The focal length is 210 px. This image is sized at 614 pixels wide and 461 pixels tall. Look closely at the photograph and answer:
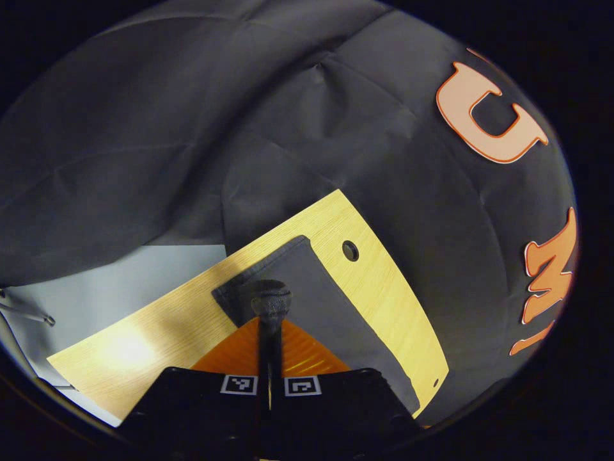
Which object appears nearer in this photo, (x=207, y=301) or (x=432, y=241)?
(x=207, y=301)

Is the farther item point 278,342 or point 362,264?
point 362,264

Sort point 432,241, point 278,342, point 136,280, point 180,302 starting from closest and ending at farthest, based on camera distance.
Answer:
point 278,342 → point 180,302 → point 432,241 → point 136,280

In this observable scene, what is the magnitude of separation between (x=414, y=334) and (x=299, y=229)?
1.721 feet

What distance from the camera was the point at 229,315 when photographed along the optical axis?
0.25 metres

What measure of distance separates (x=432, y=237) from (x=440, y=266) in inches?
4.08

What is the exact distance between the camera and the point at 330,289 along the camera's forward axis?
384 millimetres

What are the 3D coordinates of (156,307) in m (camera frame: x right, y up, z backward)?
(-0.189, -0.114, -0.193)

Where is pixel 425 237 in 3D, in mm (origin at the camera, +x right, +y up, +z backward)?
(347, -19, -523)

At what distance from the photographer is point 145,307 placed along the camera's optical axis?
184 millimetres

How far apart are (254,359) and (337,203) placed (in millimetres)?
513

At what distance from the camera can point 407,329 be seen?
1.617ft

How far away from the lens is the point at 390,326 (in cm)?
45.1

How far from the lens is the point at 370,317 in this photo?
0.43 m

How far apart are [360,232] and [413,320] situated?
14.37 inches

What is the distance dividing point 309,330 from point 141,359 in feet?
0.87

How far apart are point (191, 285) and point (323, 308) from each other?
23.0 centimetres

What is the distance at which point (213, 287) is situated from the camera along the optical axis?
0.850ft

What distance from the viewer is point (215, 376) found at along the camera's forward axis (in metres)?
0.06

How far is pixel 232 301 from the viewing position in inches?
10.27

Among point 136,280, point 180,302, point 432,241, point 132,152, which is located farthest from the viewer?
point 136,280

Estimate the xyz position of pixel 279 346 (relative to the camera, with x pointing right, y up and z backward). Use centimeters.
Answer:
(-1.2, -7.3, -9.7)

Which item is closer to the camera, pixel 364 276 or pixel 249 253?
pixel 249 253
